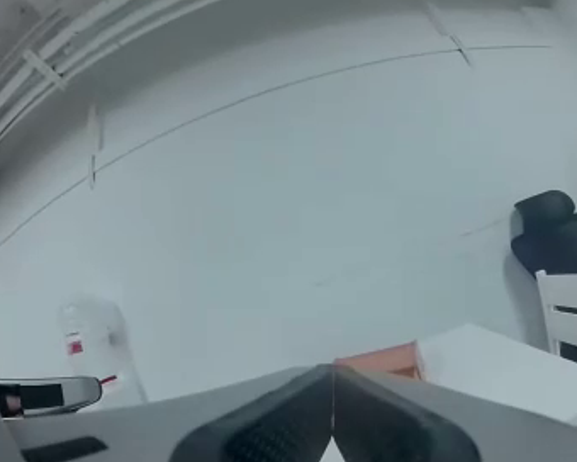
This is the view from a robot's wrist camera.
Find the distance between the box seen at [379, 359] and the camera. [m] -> About 0.592 metres.
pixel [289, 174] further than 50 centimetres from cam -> Yes
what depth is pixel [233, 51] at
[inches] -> 59.4 inches from the camera.
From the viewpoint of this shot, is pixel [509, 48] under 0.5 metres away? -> No
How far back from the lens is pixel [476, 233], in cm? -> It's about 99.0 centimetres away.
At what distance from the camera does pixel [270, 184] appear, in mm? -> Somewhere near 1256 millimetres.
